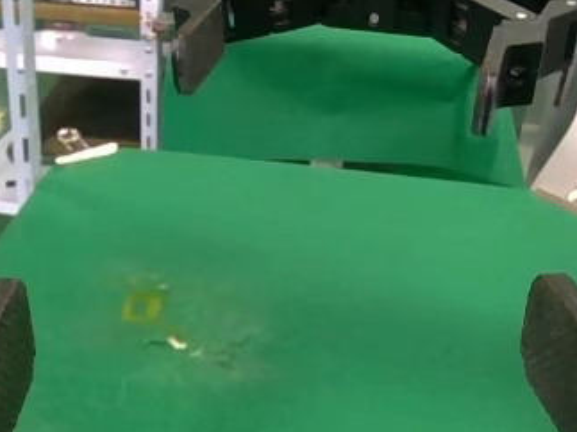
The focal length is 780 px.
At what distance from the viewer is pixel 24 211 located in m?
0.74

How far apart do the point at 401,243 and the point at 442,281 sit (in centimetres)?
6.2

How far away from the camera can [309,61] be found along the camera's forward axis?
65.86 inches

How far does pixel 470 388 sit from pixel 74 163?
18.89 inches

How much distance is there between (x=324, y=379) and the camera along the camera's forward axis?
585 millimetres

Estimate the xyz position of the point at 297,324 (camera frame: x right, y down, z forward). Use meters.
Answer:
(0.006, 0.089, 0.637)

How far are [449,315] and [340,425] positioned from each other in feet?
0.55

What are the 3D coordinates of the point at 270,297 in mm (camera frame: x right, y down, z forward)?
(-17, 70, 664)

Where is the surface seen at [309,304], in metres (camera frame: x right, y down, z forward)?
(0.017, 0.075, 0.660)

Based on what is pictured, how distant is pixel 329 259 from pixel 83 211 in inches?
9.60

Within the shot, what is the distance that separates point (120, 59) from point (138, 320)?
3.981 feet

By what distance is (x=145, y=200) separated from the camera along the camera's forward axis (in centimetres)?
77.8

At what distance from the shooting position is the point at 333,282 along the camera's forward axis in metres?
0.69

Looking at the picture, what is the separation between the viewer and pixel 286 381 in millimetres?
578

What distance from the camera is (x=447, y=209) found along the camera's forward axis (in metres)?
0.82

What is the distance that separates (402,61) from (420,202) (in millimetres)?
908

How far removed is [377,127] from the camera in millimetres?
1752

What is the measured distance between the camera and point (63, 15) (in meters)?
1.76
